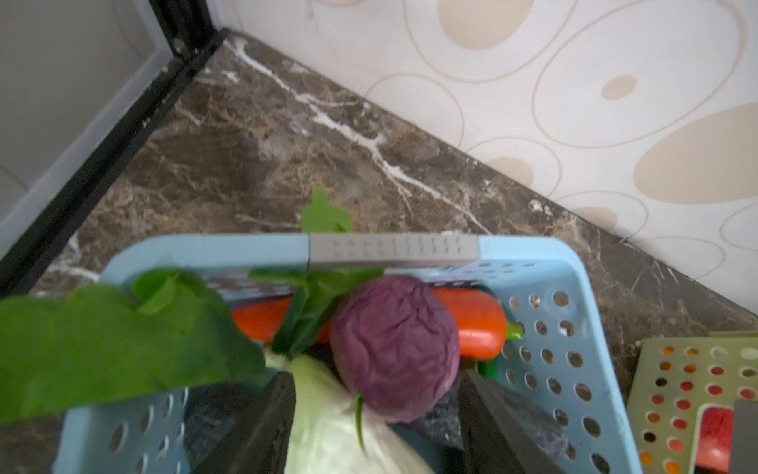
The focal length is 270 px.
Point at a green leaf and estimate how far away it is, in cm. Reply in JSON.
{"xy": [103, 349], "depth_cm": 7.6}
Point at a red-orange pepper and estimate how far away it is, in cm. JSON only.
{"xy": [472, 324], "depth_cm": 15.6}
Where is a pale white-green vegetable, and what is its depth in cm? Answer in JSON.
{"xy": [328, 415], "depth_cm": 10.7}
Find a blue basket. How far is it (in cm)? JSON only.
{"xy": [571, 257], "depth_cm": 14.2}
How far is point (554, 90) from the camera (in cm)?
19.8
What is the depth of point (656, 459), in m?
0.187
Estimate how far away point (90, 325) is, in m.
0.074
